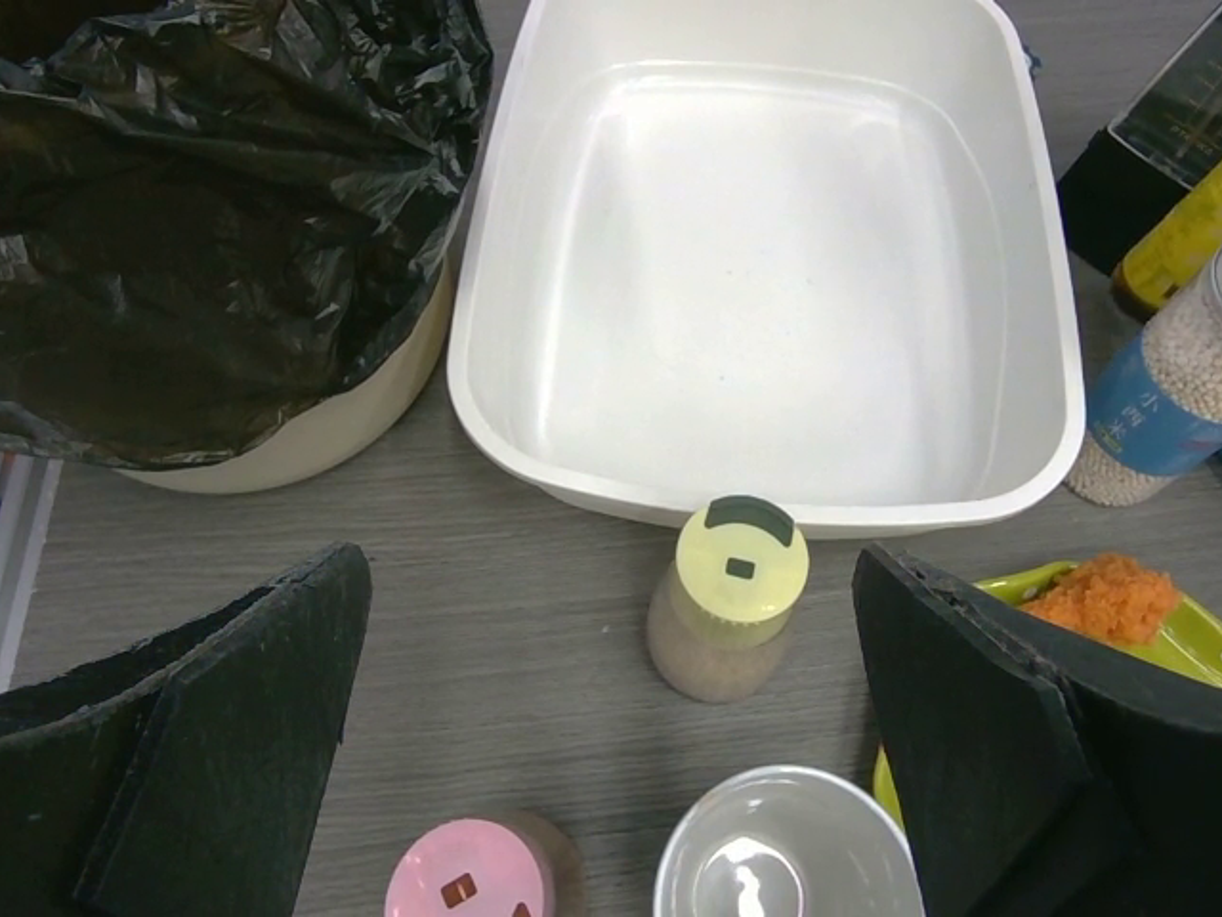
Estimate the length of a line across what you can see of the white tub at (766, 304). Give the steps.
True size ≈ 27.5 cm
Edge pixels: (464, 268), (1066, 268)
Size in pixels = 1066 − 464 = 602 px
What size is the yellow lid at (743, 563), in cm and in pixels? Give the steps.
True size ≈ 4.4 cm
Edge pixels: (707, 508), (778, 614)
Size in pixels = √((778 − 707)² + (614 − 508)²) = 128 px
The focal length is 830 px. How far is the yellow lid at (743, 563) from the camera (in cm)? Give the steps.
Depth = focal length × true size / size in pixels = 830 × 4.4 / 128 = 28.5 cm
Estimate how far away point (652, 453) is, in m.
0.421
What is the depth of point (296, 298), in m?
0.283
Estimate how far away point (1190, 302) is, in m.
0.320
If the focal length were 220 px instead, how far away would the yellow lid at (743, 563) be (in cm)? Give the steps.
Depth = focal length × true size / size in pixels = 220 × 4.4 / 128 = 7.6 cm
